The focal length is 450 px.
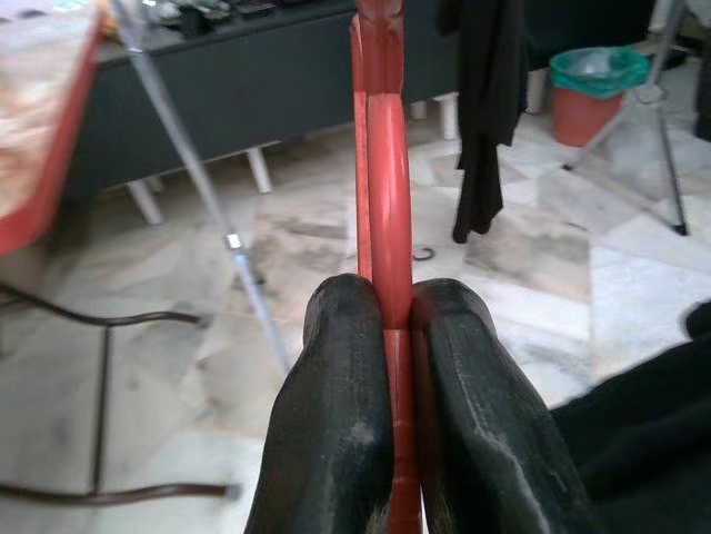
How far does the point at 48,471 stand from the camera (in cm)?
87.3

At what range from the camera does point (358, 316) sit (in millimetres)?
74

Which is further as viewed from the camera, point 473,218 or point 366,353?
point 473,218

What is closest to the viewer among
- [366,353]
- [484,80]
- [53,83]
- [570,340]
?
[366,353]

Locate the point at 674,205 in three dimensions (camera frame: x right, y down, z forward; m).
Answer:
(0.804, -0.156, 1.153)

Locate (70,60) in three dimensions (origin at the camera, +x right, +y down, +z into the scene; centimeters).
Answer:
(-35.4, -24.8, 53.8)

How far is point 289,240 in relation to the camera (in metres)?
1.360

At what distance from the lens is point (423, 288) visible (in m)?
0.091

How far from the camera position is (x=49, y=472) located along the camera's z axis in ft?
2.860

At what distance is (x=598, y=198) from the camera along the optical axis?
131.1 centimetres

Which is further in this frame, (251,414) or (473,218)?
(473,218)

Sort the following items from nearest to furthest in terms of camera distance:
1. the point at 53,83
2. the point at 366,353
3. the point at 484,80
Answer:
the point at 366,353, the point at 53,83, the point at 484,80

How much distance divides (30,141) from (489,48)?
713 mm

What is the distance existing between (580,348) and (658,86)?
68.0 cm

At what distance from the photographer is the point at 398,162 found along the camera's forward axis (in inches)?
3.83

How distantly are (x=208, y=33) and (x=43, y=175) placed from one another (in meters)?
1.062

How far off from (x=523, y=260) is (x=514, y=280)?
78 millimetres

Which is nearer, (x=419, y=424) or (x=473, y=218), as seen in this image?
(x=419, y=424)

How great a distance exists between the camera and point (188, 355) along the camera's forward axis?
106.5cm

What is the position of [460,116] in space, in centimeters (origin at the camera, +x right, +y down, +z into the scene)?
(20.0, -30.5, 91.8)

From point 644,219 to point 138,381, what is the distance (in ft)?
4.449

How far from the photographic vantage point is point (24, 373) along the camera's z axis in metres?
1.073

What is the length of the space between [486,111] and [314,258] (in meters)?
0.629
